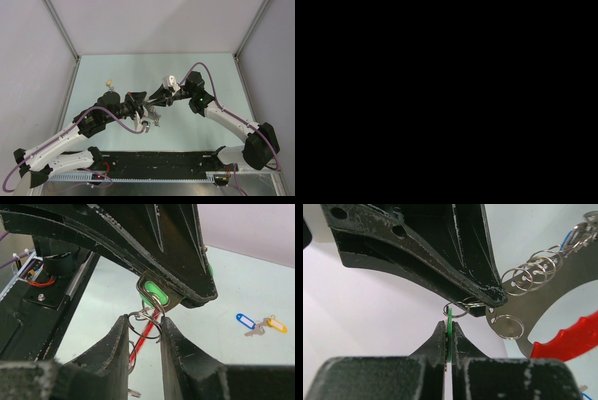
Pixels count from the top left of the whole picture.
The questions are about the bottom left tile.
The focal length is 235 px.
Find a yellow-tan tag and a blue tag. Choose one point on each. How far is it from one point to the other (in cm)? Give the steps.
Yellow-tan tag: at (276, 324), depth ≈ 53.8 cm
Blue tag: at (245, 320), depth ≈ 53.2 cm
Offset across the image ≈ 7.5 cm
Depth offset = 53.8 - 53.2 = 0.6 cm
Distance = √(offset across the image² + depth offset²) = √(7.5² + 0.6²) = 7.5 cm
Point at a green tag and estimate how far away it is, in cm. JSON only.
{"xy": [154, 292], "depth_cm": 12.3}
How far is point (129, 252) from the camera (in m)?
0.12
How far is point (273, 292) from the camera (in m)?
0.61
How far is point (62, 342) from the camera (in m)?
0.43
